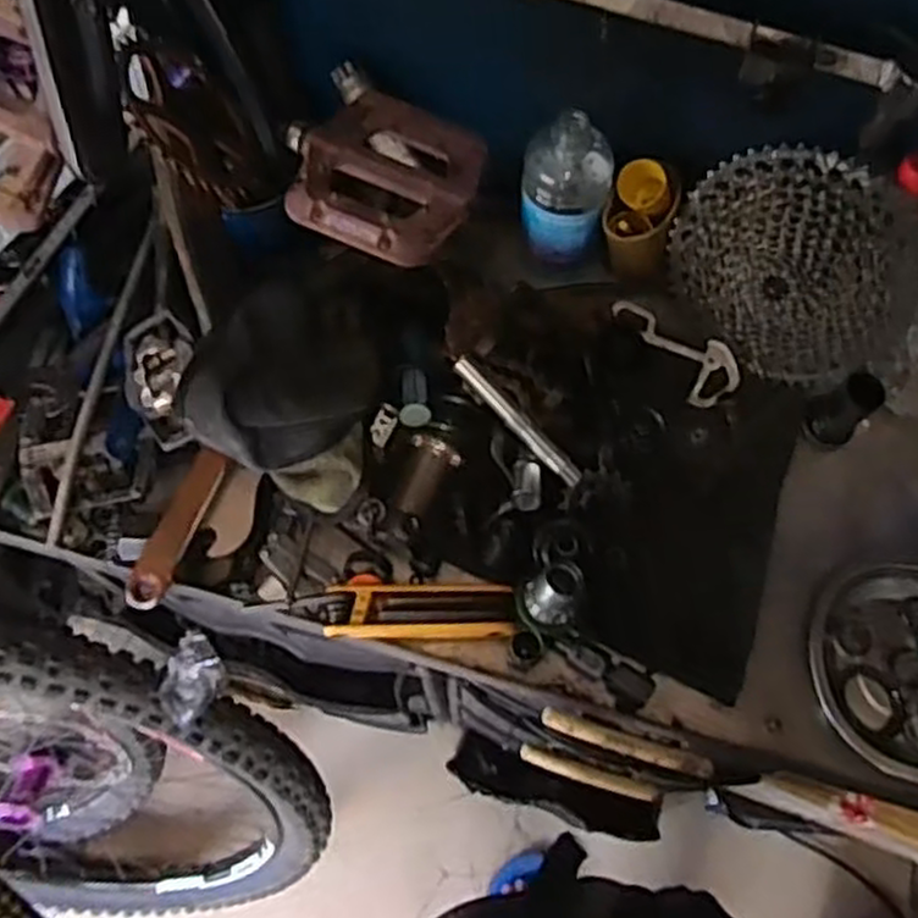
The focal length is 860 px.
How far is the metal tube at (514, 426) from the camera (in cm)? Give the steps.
Edges: (455, 356), (578, 485)
Physical span ≈ 13.3 cm
Apparent span = √((578 − 455)² + (485 − 356)²) = 178 px
Depth = focal length × physical span ÷ apparent span = 860 × 13.3 ÷ 178 = 64.3 cm
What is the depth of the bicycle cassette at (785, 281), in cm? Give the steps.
Edges: (785, 145), (785, 384)
Physical span ≈ 18.9 cm
Apparent span = 384 − 145 = 239 px
Depth = focal length × physical span ÷ apparent span = 860 × 18.9 ÷ 239 = 68.0 cm
